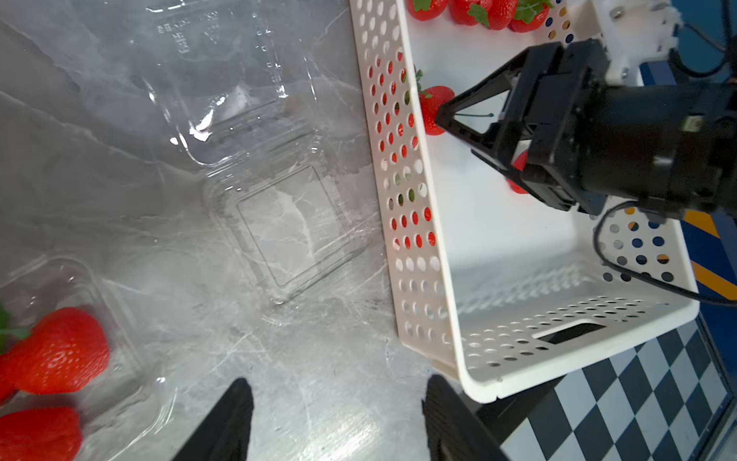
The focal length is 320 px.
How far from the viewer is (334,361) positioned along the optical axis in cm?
24.1

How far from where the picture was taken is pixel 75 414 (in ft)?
0.558

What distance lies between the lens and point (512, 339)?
0.252 metres

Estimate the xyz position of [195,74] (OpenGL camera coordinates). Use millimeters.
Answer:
(-127, 106, -218)

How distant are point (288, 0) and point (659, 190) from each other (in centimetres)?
28.1

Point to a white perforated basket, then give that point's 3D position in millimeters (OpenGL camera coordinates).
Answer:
(398, 179), at (21, 36, -240)

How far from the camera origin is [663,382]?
0.338m

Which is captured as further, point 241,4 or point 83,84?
point 241,4

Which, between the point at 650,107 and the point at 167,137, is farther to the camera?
the point at 167,137

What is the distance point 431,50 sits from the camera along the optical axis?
31.4cm

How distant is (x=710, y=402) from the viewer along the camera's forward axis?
1.207 feet

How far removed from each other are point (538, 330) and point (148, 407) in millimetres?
276

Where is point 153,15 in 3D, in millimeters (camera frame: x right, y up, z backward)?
(-155, 145, -210)

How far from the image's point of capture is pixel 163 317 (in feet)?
0.644

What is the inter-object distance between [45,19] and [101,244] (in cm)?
14.2

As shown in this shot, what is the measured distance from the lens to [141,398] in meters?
0.188

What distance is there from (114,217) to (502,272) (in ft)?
1.038

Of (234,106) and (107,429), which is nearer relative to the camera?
(107,429)
